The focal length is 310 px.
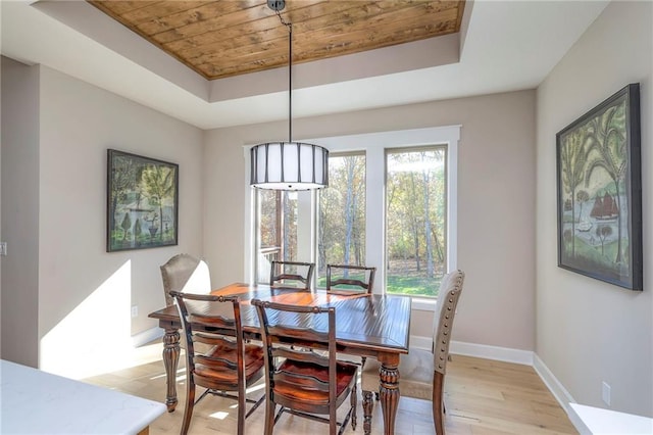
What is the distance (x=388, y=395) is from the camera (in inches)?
63.4

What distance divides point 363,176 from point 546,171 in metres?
1.71

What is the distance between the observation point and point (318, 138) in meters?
3.62

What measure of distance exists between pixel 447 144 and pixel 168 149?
3149 millimetres

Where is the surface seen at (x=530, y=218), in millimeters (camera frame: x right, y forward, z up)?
(1925, 2908, -5)

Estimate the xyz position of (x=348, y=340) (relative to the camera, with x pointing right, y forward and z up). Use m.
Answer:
(0.12, 1.64, -0.66)

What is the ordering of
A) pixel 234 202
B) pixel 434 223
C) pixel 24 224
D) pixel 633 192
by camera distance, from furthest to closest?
pixel 234 202
pixel 434 223
pixel 24 224
pixel 633 192

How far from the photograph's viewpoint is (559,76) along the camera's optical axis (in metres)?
2.39

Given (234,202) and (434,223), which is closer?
(434,223)

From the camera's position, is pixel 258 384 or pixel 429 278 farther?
pixel 429 278

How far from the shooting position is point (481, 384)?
2.55 m

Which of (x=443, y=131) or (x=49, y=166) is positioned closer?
(x=49, y=166)

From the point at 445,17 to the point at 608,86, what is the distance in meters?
1.15

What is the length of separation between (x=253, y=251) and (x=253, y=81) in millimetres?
2029

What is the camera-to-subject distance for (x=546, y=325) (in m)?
2.64

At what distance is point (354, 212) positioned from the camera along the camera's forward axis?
11.7ft

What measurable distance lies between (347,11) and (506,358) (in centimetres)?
333

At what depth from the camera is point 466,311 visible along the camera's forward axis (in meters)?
3.07

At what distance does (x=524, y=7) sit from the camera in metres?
1.79

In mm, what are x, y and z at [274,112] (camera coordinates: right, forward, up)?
(-596, 3557, 1210)

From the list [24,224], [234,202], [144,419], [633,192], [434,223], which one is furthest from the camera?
[234,202]

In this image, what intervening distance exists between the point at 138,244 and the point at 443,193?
10.7 feet

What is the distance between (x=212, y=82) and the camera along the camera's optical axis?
3.27m
